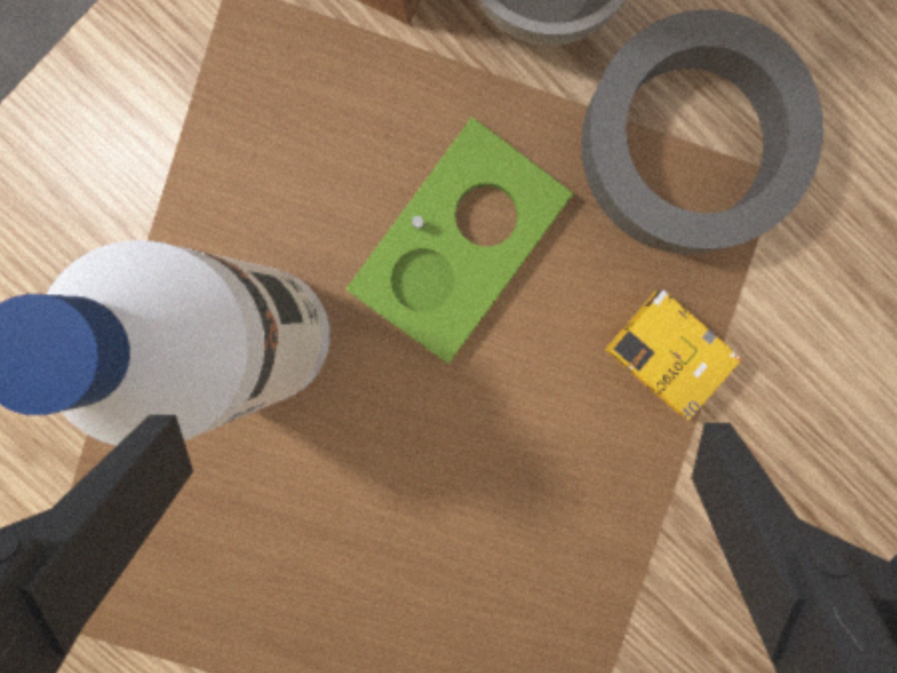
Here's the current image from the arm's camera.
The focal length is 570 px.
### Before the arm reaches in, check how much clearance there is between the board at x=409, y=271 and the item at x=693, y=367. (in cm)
6

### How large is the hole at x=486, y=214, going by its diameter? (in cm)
3

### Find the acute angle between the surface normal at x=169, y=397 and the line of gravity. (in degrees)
54

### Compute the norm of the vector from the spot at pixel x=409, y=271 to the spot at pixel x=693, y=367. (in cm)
15

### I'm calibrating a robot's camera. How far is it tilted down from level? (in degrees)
86

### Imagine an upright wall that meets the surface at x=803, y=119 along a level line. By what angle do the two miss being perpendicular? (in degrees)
0

